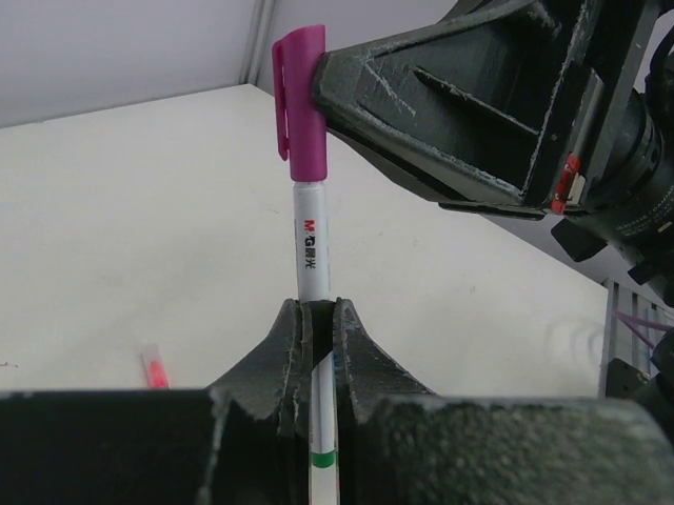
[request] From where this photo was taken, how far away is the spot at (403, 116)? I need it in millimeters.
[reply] 142 millimeters
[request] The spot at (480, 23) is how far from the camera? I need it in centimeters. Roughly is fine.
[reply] 15 centimeters
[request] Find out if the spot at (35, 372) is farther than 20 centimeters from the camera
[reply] Yep
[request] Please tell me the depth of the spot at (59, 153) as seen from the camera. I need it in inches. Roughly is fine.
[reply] 20 inches
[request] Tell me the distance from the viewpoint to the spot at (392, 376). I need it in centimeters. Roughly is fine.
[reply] 9 centimeters
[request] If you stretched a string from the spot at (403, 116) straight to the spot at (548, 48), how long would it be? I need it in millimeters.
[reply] 63 millimeters
